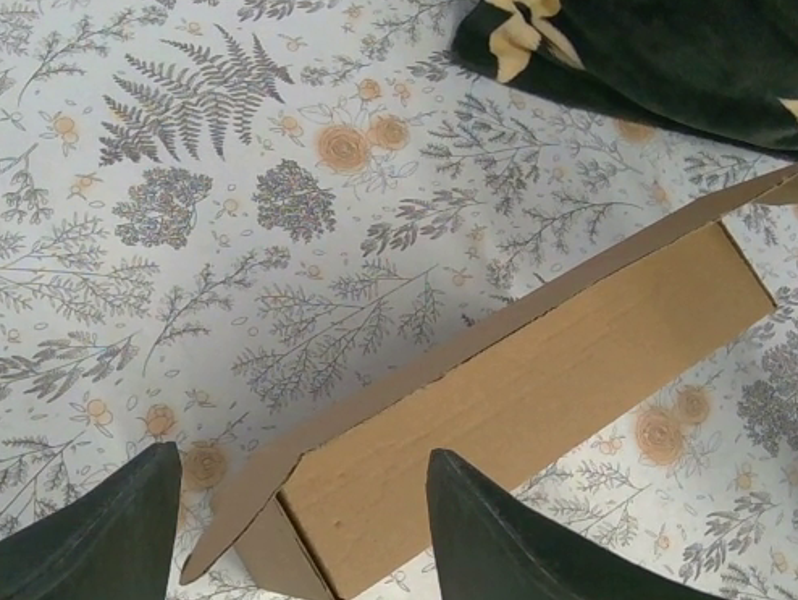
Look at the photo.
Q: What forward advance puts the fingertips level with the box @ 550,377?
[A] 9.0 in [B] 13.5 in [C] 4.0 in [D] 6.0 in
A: [C] 4.0 in
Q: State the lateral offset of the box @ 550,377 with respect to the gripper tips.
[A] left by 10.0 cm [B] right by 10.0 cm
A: [B] right by 10.0 cm
